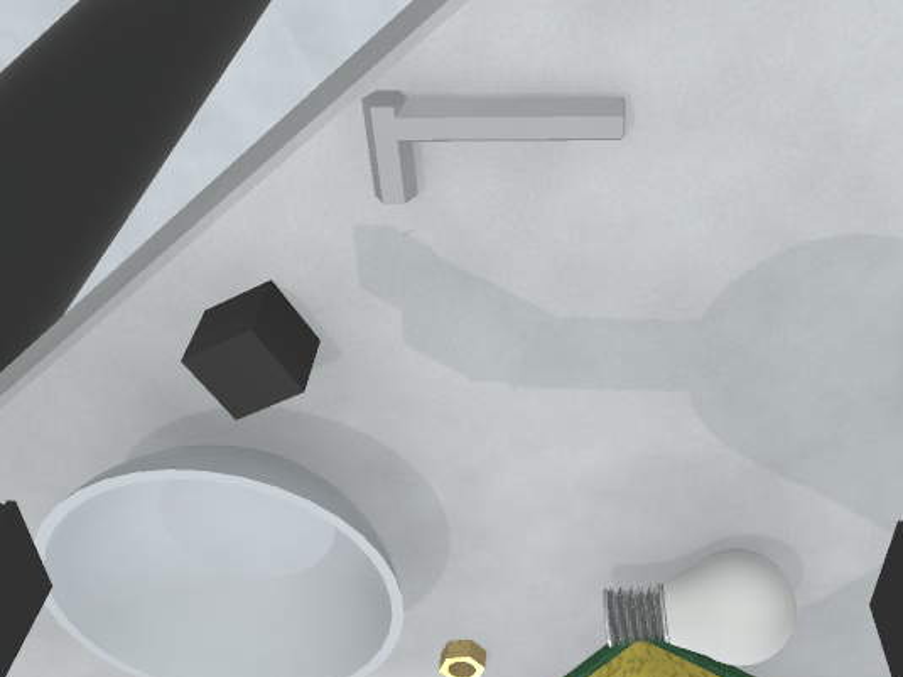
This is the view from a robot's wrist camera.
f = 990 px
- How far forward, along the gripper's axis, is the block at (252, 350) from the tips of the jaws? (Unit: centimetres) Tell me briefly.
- About 8.8 cm.
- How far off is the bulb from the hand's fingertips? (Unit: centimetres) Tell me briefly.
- My estimate: 15.0 cm.
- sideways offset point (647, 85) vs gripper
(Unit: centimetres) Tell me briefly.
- Roughly 3.0 cm to the right for point (647, 85).
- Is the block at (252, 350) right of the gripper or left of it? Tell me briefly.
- Hmm, left.
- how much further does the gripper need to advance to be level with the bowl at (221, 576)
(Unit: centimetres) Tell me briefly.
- 10.5 cm ahead.
